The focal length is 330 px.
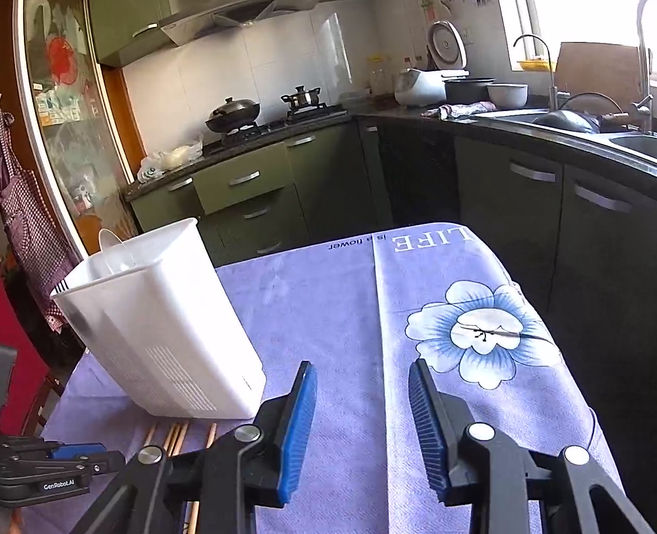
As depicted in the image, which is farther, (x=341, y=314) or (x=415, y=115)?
(x=415, y=115)

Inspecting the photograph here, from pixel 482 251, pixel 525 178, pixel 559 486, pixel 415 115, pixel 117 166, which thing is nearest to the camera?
pixel 559 486

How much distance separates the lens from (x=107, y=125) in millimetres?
1392

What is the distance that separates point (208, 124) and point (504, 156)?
5.114 feet

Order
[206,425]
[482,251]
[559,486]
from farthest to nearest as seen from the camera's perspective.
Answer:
[482,251] → [206,425] → [559,486]

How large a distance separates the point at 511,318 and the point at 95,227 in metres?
1.49

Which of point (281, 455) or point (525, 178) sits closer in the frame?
point (281, 455)

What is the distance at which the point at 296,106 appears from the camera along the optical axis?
1722 mm

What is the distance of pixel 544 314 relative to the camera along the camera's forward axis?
663 millimetres

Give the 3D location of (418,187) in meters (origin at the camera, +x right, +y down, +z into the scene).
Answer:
(0.333, -0.303, 1.180)

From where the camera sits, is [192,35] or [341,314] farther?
[192,35]

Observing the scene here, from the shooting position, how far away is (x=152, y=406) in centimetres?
25.4

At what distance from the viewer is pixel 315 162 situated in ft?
5.34

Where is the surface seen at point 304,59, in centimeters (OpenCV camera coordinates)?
(-19.0, -137.1, 184.4)

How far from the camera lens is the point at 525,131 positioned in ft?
1.84

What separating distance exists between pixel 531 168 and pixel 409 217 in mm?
808

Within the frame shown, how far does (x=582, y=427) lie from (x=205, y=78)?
2.29 metres

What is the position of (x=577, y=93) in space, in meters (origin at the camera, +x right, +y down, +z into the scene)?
(0.778, -0.589, 0.716)

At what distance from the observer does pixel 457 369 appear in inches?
9.31

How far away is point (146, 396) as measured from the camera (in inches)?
9.66

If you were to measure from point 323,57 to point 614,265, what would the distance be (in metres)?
2.09

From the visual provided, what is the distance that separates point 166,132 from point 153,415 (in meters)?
2.07

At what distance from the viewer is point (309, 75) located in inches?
74.94
